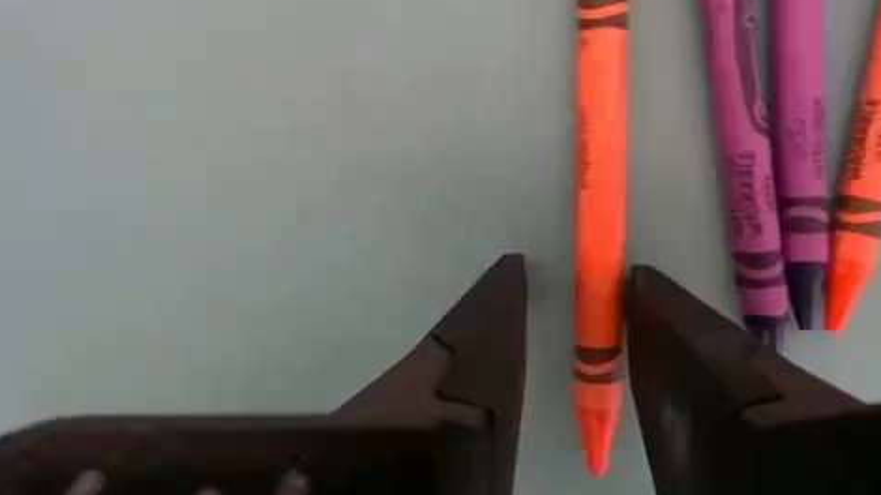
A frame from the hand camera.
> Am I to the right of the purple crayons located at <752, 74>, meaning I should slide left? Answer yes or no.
No
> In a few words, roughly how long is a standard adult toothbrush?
About 19 centimetres
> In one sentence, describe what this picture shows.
An orange crayon lies between the dark jaws of a gripper on a plain grey surface, with two purple crayons and another orange one at the upper right.
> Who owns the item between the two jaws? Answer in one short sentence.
I can't tell from the photo who owns it.
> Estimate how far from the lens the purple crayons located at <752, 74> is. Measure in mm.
Roughly 97 millimeters
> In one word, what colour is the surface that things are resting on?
Grey
